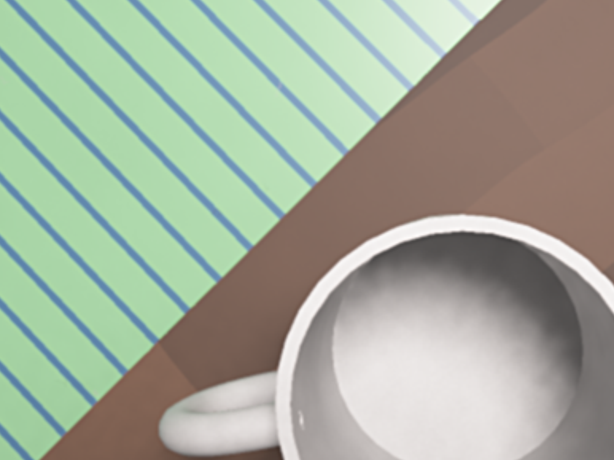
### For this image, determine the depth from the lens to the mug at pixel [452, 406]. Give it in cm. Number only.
26.2

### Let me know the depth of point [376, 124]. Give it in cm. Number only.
26.8

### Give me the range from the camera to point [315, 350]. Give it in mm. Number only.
227

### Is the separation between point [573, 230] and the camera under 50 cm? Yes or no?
Yes

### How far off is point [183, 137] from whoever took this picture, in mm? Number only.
276

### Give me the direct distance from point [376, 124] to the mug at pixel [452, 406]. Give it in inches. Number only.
3.4

